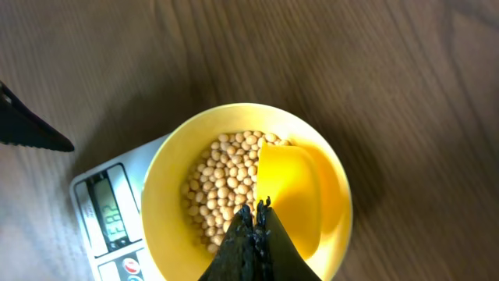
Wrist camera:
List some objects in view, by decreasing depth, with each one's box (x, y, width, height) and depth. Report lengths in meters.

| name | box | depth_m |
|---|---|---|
| silver digital kitchen scale | [69, 136, 99, 145] | 0.220 |
| beige round bean | [180, 183, 10, 12] | 0.182 |
| beige round bean | [195, 191, 10, 12] | 0.181 |
| beige round bean | [188, 206, 11, 10] | 0.181 |
| beige round bean | [202, 181, 12, 11] | 0.180 |
| beige round bean | [207, 190, 11, 10] | 0.179 |
| beige round bean | [207, 199, 11, 11] | 0.179 |
| beige round bean | [218, 187, 12, 11] | 0.177 |
| beige round bean | [227, 177, 12, 11] | 0.177 |
| yellow bowl | [142, 104, 210, 177] | 0.162 |

